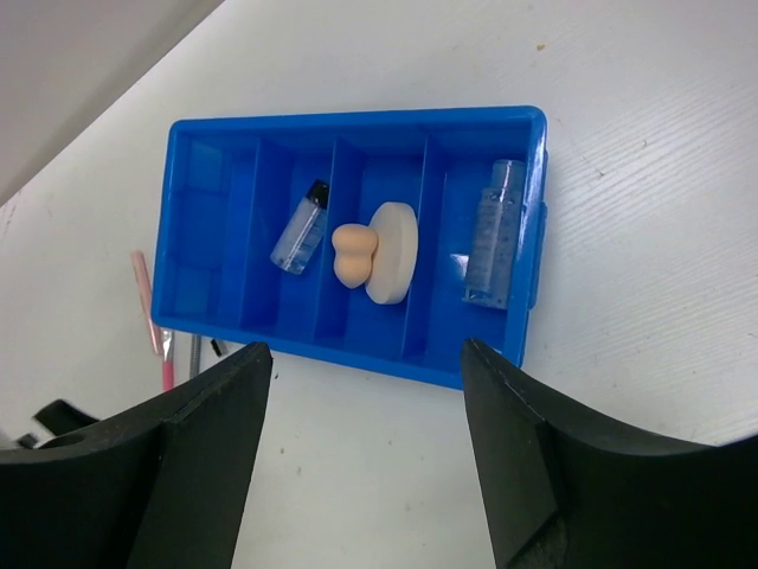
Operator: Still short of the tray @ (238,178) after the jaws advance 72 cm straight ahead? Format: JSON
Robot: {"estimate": false}
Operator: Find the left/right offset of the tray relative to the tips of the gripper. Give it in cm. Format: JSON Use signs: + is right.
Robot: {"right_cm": -15.0}
